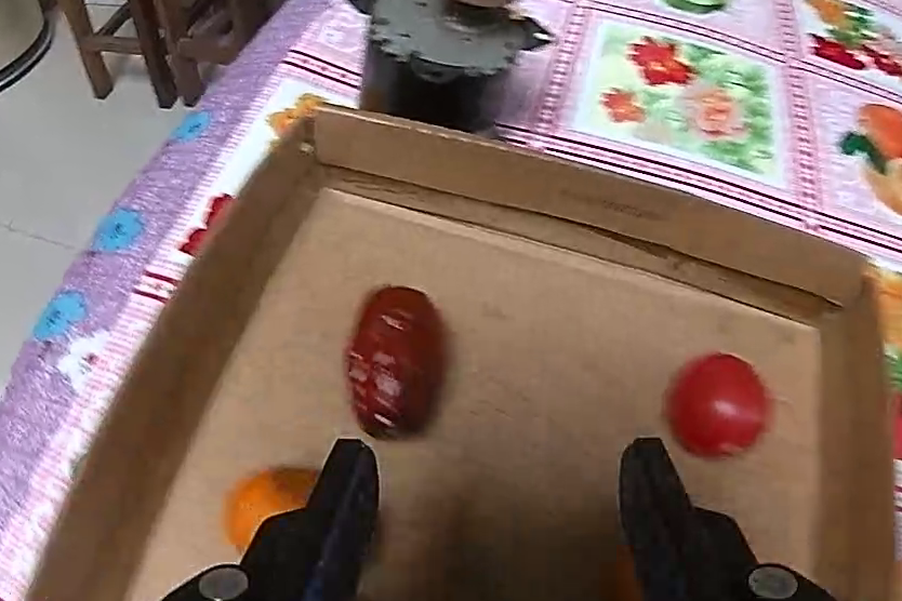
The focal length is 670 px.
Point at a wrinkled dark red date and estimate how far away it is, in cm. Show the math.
Pixel: (395, 363)
Endpoints: (395, 286), (395, 436)
Span in the image = 436 - 286 = 150 px
Actual span: about 4.2 cm
Distance = focal length * actual span / span in the image = 670 * 4.2 / 150 = 18.8 cm
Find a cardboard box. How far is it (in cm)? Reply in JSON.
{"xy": [569, 281], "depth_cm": 22.9}
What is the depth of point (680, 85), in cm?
30.8
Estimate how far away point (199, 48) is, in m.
1.247
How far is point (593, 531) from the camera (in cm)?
17.9
